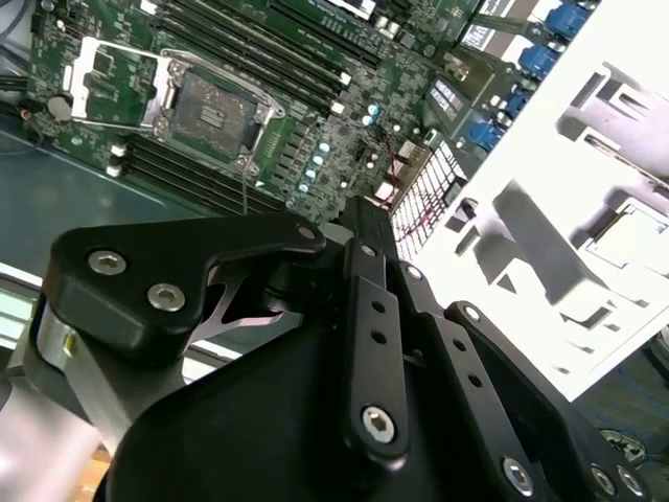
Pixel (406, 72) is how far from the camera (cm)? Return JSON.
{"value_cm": 31.5}
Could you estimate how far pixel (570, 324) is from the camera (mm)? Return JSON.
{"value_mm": 465}
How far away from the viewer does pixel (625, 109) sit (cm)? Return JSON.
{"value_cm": 31.3}
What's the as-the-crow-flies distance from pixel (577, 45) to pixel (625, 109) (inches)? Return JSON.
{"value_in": 7.5}
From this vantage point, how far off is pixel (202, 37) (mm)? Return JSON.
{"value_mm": 305}
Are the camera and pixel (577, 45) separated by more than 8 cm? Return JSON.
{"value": true}
